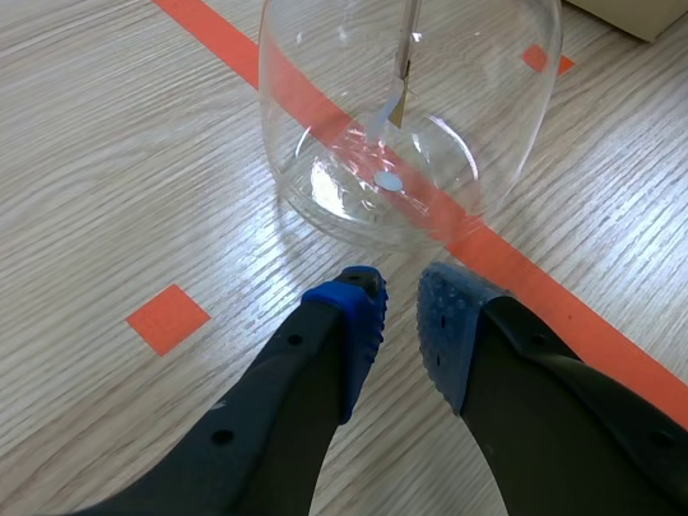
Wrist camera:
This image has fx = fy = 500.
The photo places pixel (273, 215) at a depth of one hundred ninety-three millimetres.
Measured from the camera, pixel (475, 396) is one hundred four millimetres away.
Between pixel (133, 442) and pixel (21, 71), the one closer to the camera is pixel (133, 442).
The distance between the lens and pixel (15, 222) is one hundred ninety millimetres.
Pixel (381, 219) is at a depth of one hundred eighty-nine millimetres.
The camera's distance to pixel (283, 190) comes out to one hundred ninety-nine millimetres.
